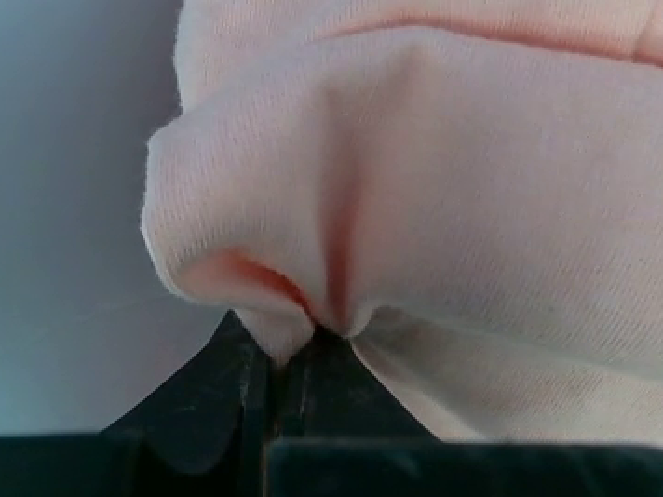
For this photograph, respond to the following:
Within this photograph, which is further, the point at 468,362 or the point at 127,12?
the point at 127,12

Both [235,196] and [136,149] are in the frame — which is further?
[136,149]

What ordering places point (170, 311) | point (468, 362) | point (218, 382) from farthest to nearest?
point (170, 311), point (468, 362), point (218, 382)

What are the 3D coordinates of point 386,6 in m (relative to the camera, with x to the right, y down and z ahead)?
(0.008, -0.036, 0.107)

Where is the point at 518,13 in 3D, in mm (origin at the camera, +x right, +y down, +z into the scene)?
(28, -35, 107)

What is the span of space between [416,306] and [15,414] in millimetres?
101

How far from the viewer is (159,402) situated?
0.285ft

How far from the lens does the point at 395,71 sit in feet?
0.35

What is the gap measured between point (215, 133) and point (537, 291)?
51 millimetres

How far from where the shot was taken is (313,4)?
0.11 metres

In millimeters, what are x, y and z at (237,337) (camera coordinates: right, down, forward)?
(-14, 13, 111)

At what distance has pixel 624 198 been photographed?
103 millimetres

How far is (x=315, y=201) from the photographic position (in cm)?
10.7

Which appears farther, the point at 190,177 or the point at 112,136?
the point at 112,136

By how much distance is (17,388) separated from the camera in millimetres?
158

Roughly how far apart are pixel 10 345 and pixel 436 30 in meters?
0.11

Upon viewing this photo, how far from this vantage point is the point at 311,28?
0.11 metres

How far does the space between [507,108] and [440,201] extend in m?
0.02

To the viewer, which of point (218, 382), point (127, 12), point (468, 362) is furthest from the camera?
point (127, 12)

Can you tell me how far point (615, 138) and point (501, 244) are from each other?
0.02 metres

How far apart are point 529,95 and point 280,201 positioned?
0.04 meters

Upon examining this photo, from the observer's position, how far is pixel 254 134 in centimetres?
10.2

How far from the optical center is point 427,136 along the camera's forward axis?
106 millimetres
